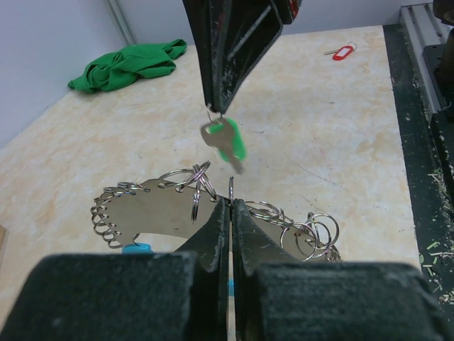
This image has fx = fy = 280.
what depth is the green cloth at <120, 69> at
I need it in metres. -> 0.603
